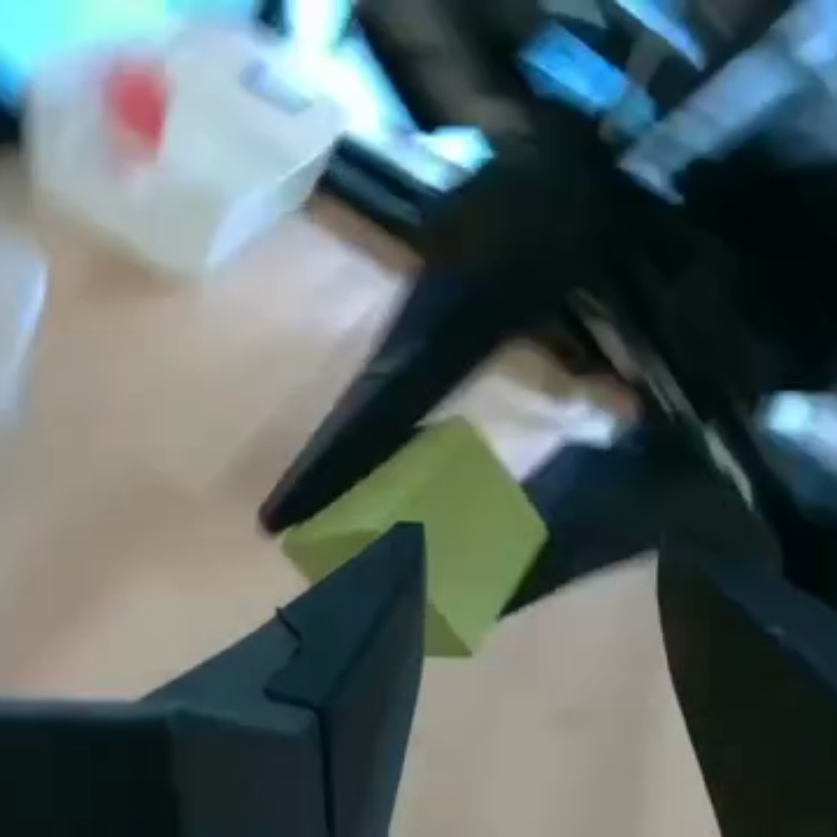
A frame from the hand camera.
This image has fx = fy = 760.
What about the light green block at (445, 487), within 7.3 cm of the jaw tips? yes
